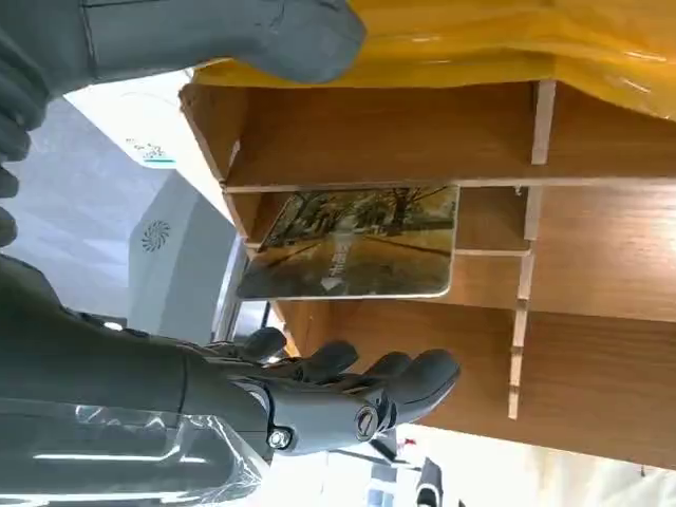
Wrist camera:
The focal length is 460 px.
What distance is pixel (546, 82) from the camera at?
9.5 centimeters

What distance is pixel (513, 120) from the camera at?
11.5 centimeters

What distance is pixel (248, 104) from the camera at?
14.2 centimeters

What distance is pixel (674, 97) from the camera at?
8.7 centimeters

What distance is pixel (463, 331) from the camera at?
21.4 centimeters

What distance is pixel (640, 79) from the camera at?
8.7 centimeters

